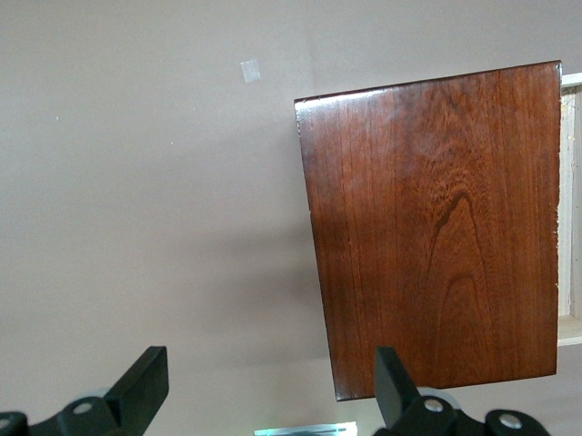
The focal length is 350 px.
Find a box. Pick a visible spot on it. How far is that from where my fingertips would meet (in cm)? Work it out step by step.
Where the fingertips would meet: pixel (271, 355), depth ≈ 16.4 cm
Box: pixel (436, 227), depth ≈ 36.5 cm
Forward = object depth − fingertip depth = 36.5 − 16.4 = 20.1 cm
Right of the fingertips ≈ 15.9 cm
Down from the fingertips ≈ -5.6 cm
Total distance = √(forward² + right² + down²) = √(20.1² + 15.9² + (-5.6)²) = 26.2 cm
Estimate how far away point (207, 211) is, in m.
0.578
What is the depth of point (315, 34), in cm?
51.8
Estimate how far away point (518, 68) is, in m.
0.332
